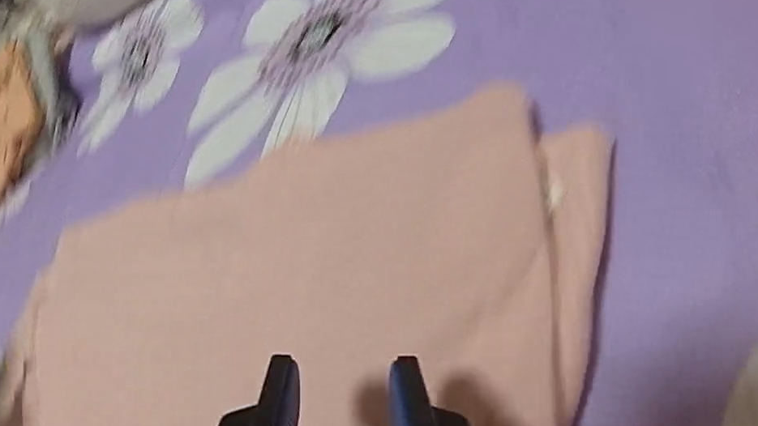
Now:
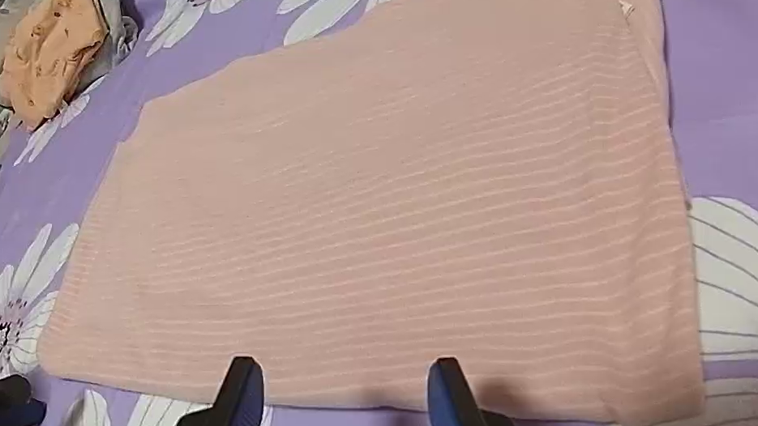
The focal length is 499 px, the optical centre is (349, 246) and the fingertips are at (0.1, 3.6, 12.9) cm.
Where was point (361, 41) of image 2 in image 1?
[242, 212]
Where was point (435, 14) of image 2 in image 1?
[327, 182]
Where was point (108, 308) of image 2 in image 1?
out of view
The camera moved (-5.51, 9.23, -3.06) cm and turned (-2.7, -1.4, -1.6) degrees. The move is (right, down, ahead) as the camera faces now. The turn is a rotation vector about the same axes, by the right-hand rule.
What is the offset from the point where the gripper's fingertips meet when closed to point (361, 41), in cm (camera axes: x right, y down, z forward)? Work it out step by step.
In image 1: (242, 212)
Lens distortion: too large to triangulate
Estimated depth ≈ 28.7 cm
Right of the camera ≈ 0.7 cm
Down from the camera ≈ -12.5 cm
From the fingertips = (right, down, depth) − fingertips = (0.7, -12.5, 28.7) − (0.1, 3.6, 12.9) = (0.6, -16.1, 15.8) cm
Between the fingers? no
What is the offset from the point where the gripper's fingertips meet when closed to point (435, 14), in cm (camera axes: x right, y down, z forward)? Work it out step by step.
In image 1: (327, 182)
Lens distortion: too large to triangulate
Estimated depth ≈ 26.3 cm
Right of the camera ≈ 5.0 cm
Down from the camera ≈ -13.4 cm
From the fingertips = (right, down, depth) − fingertips = (5.0, -13.4, 26.3) − (0.1, 3.6, 12.9) = (4.9, -17.0, 13.4) cm
Between the fingers? no
